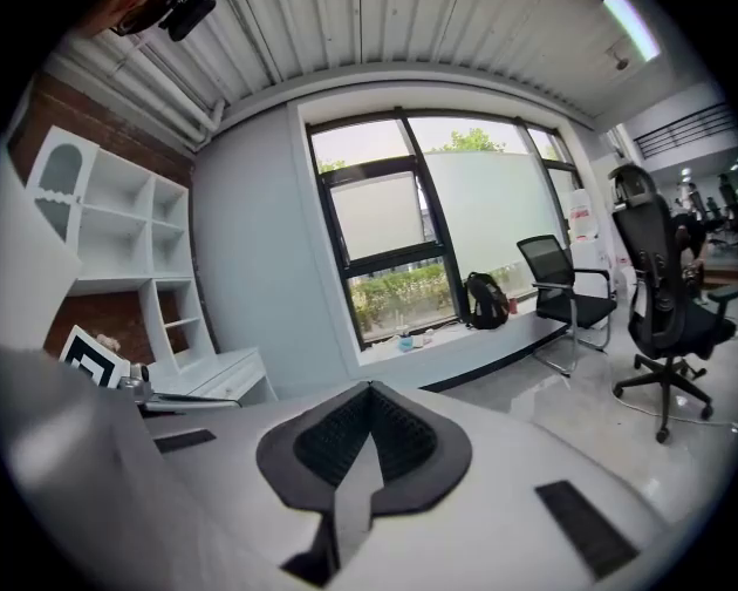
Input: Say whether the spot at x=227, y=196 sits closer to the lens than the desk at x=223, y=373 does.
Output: No.
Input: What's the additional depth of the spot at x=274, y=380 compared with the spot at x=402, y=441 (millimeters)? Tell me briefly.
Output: Around 1097 mm deeper.
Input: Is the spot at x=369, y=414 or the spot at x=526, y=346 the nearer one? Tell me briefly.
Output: The spot at x=369, y=414 is the nearer one.
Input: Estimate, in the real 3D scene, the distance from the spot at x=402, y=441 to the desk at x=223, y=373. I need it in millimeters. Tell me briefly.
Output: Roughly 854 mm in a straight line.
